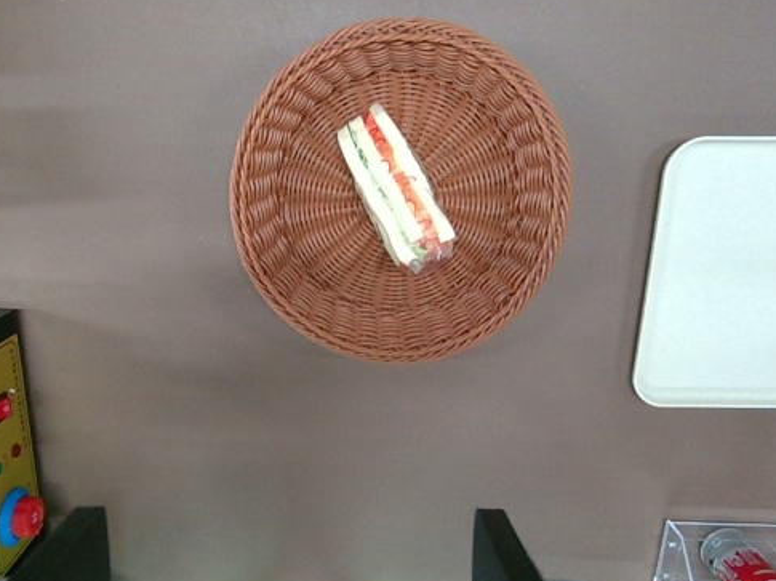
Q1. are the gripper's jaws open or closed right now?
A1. open

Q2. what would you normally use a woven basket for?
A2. it's normally used for holding or carrying things like bread, fruit or snacks.

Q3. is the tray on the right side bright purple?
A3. no, it's white

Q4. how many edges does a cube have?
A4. a cube has twelve edges.

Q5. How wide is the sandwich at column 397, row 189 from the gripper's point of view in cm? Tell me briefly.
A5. Close to 5.3 centimeters.

